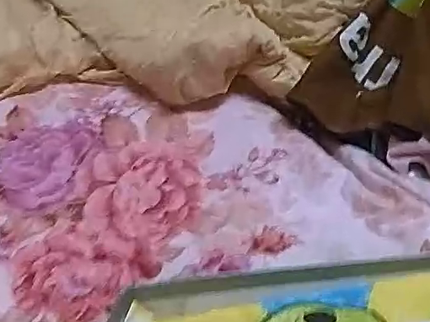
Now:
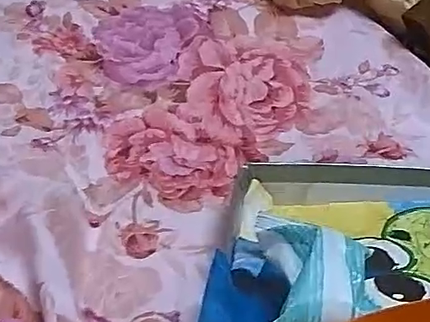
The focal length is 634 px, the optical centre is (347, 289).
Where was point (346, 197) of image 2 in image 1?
[222, 304]
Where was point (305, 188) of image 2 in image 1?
[183, 302]
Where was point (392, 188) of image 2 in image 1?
[266, 289]
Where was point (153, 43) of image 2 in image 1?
[50, 163]
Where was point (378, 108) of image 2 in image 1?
[268, 196]
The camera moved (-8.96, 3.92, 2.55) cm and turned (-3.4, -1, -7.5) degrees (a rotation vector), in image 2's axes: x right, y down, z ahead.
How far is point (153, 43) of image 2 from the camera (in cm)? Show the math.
In image 1: (50, 163)
Lens distortion: too large to triangulate
Estimated depth ≈ 59.0 cm
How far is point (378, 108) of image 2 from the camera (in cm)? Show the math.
In image 1: (268, 196)
Lens distortion: too large to triangulate
Estimated depth ≈ 63.1 cm
